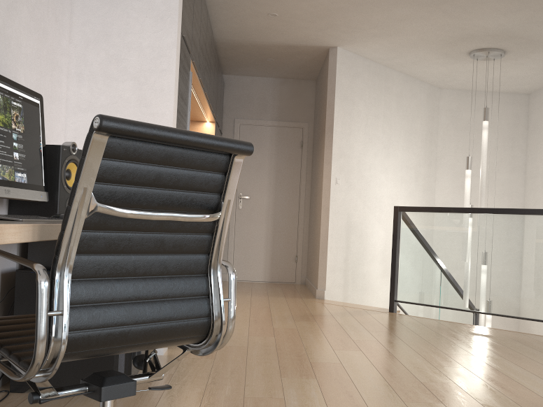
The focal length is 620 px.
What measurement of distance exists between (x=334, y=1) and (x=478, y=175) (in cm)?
391

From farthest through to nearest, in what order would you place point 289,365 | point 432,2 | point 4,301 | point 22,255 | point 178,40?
point 432,2 > point 178,40 > point 289,365 > point 22,255 > point 4,301

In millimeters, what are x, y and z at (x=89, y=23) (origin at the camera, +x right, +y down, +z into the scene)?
(-1026, -1019, 3591)

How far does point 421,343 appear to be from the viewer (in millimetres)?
4248

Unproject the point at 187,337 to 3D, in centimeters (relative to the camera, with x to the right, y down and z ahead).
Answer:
(-23, 36, 168)

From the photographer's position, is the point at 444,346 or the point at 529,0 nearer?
the point at 444,346

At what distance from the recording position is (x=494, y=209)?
513cm

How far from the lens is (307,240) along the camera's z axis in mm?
8166

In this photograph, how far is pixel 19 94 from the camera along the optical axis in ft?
8.26

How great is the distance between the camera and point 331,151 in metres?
6.61

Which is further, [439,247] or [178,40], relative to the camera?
[439,247]

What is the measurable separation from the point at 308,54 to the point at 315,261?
91.9 inches

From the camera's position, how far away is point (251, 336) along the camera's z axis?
425 cm

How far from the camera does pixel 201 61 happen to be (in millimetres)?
5054

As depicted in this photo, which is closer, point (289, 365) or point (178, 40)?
point (289, 365)

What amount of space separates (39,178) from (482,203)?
15.9ft

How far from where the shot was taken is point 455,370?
3.43 metres

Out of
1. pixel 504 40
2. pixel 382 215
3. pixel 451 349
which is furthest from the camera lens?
pixel 382 215

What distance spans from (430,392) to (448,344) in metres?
1.38

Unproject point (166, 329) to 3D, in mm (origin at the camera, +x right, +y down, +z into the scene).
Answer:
(-272, 329, 1618)

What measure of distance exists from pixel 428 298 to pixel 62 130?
3495 mm

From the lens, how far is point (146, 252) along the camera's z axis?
61.9 inches

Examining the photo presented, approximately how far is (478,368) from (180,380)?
1715 mm
